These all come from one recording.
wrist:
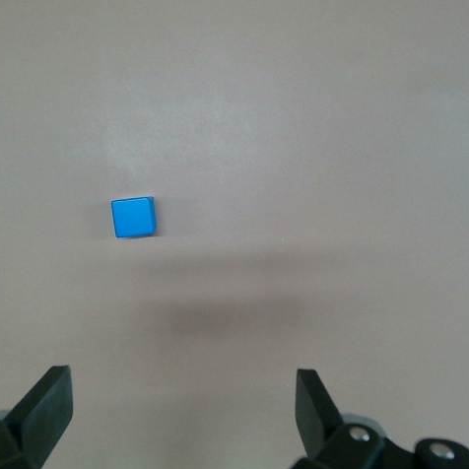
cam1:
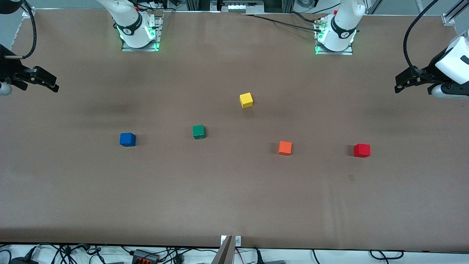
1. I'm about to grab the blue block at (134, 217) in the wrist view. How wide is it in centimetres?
5.6 centimetres
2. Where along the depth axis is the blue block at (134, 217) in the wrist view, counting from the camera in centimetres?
50.9 centimetres
